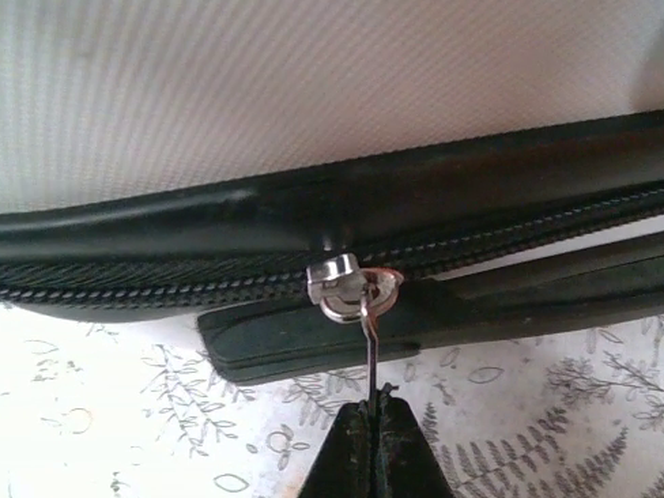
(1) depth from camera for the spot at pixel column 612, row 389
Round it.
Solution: 18 centimetres
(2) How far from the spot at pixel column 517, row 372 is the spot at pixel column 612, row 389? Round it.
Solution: 3 centimetres
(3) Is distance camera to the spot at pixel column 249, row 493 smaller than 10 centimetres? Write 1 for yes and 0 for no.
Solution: 0
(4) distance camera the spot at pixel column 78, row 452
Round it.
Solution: 17 centimetres
